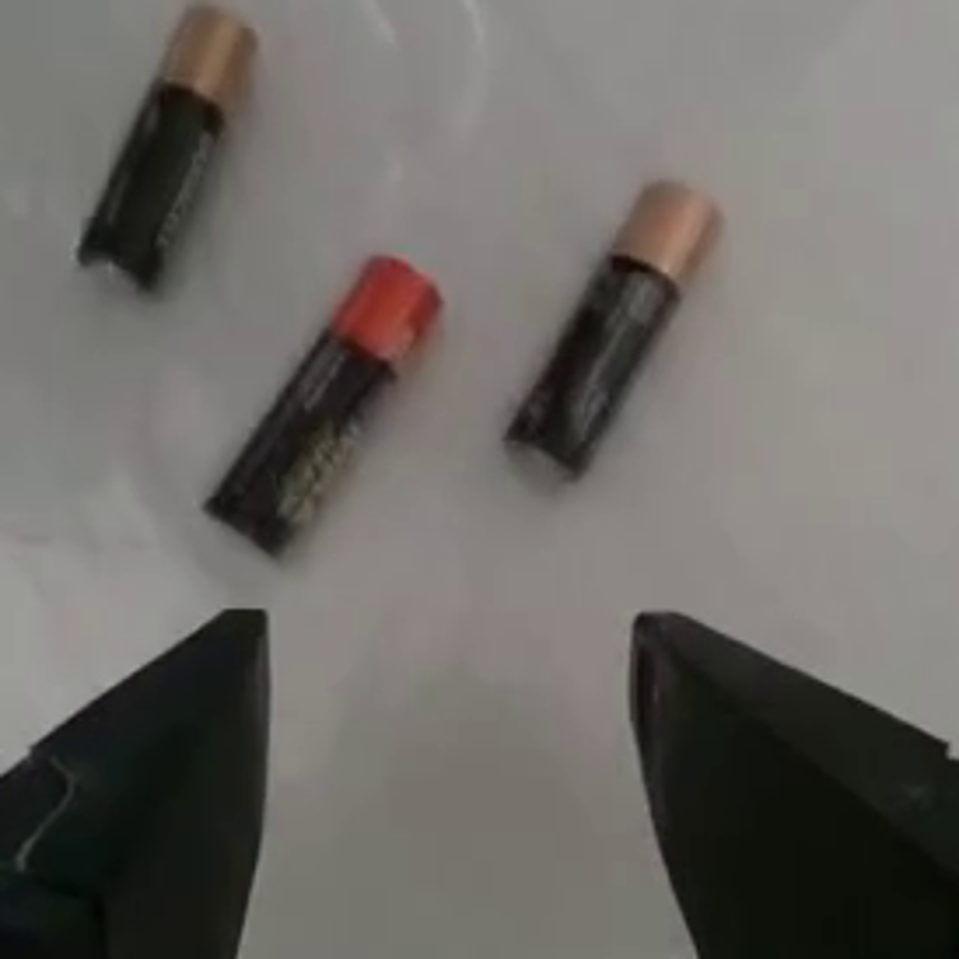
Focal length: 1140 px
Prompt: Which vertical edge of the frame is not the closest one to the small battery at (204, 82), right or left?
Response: right

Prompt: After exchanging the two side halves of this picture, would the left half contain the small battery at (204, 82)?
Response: no

